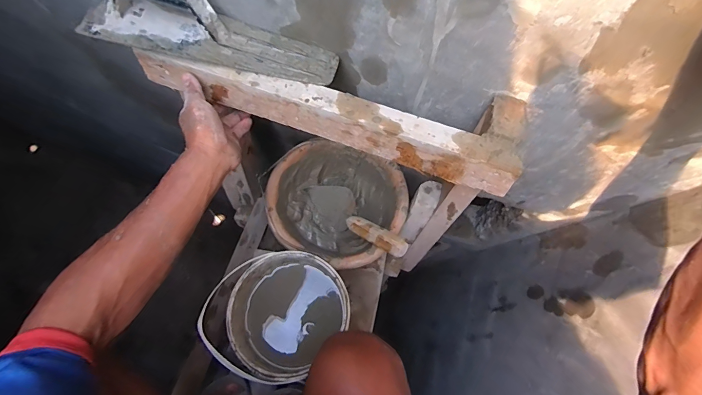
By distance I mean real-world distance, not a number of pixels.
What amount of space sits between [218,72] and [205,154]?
0.360 ft

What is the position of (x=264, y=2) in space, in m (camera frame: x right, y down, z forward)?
(-0.104, -0.234, 0.439)

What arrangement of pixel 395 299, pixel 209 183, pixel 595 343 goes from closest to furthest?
pixel 209 183 → pixel 595 343 → pixel 395 299

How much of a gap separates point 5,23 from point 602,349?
5.863 feet

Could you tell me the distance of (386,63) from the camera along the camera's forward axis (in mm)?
466

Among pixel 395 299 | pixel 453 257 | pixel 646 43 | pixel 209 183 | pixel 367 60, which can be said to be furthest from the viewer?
pixel 395 299

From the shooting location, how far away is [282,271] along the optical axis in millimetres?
1274

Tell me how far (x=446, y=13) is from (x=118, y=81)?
1.524m

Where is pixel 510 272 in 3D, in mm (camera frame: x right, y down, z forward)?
(438, 206, 1008)

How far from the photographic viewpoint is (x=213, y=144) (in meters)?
0.418

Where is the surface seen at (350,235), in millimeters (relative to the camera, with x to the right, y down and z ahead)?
(-1, 79, 753)

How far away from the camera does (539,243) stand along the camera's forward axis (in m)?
0.876

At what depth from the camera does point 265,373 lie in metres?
0.524

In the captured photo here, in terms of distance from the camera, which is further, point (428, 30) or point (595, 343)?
point (595, 343)

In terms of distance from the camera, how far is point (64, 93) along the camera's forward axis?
148.1 centimetres

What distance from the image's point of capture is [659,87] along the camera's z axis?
35.3 cm

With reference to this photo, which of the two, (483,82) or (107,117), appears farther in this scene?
(107,117)

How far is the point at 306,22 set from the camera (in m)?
0.445

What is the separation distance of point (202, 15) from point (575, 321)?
75.7 cm

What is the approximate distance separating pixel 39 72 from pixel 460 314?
1811mm

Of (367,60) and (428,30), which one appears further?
(367,60)

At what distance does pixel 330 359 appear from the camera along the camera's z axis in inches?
14.09

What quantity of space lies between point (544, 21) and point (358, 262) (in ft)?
1.463
